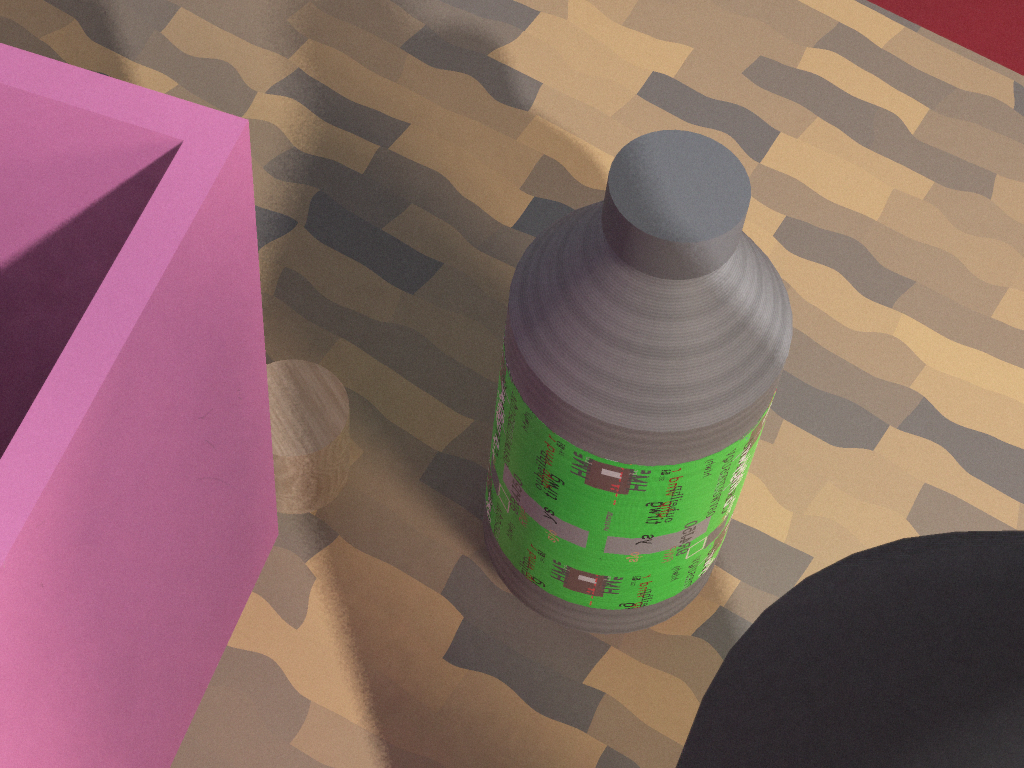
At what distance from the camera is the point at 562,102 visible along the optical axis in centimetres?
59.8

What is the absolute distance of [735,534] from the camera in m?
0.518

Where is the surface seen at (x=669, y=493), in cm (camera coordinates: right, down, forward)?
(3.7, 2.5, 43.6)

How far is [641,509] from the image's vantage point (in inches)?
17.36

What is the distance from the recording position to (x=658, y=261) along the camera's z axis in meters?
0.390

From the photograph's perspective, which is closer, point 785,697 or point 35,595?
point 785,697

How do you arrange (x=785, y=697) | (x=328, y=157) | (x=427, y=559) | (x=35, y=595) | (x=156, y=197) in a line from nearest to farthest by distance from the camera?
1. (x=785, y=697)
2. (x=35, y=595)
3. (x=156, y=197)
4. (x=427, y=559)
5. (x=328, y=157)

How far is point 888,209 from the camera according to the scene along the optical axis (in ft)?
1.915

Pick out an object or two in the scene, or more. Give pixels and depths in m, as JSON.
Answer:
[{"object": "bottle", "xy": [633, 390], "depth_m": 0.408}]

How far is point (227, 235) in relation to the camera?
1.232ft

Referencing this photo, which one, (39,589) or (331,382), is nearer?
(39,589)

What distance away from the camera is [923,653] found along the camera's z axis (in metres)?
0.202

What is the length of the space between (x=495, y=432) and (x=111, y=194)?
125mm

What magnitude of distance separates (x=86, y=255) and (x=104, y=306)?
71 mm

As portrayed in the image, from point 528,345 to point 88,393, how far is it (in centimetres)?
11.9

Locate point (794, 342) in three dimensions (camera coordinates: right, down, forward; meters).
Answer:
(0.083, -0.012, 0.554)

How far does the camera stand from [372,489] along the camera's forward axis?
0.517 m

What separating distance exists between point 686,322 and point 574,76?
0.724 feet
